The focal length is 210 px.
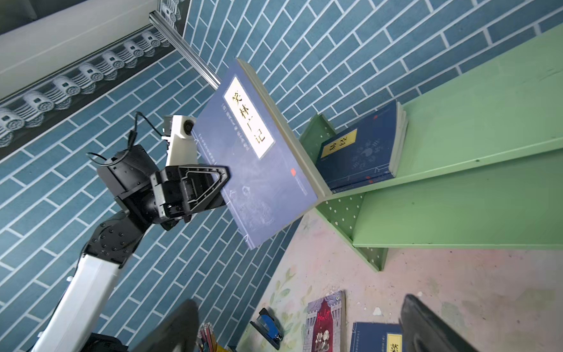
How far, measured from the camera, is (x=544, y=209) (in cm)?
25.8

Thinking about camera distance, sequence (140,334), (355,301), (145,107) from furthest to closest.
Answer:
1. (145,107)
2. (140,334)
3. (355,301)

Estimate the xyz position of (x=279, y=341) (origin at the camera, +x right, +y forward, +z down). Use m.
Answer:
(-0.003, 0.607, 0.448)

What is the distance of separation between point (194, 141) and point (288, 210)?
0.632ft

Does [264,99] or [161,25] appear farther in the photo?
[161,25]

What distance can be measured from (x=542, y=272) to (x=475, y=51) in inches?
16.54

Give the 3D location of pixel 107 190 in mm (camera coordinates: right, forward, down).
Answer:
(-529, 700, 42)

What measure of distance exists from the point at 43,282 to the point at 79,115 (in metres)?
0.443

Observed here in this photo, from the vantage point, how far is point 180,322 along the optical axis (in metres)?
0.081

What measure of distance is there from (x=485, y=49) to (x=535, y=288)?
0.437 m

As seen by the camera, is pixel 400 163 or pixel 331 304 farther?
pixel 331 304

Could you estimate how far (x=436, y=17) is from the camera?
450 mm

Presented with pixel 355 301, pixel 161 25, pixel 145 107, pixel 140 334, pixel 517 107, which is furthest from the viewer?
pixel 161 25

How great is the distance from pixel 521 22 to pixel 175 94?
0.980 meters

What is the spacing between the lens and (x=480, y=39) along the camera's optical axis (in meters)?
0.434

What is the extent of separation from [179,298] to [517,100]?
0.916m

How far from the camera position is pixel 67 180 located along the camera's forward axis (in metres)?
0.660

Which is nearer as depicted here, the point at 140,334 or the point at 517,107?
the point at 517,107

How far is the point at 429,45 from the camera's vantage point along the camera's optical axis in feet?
1.597

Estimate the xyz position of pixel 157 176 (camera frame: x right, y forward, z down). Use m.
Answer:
(-0.162, 0.299, 0.002)

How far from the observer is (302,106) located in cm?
81.6

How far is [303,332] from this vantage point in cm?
57.0

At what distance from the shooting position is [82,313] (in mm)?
336
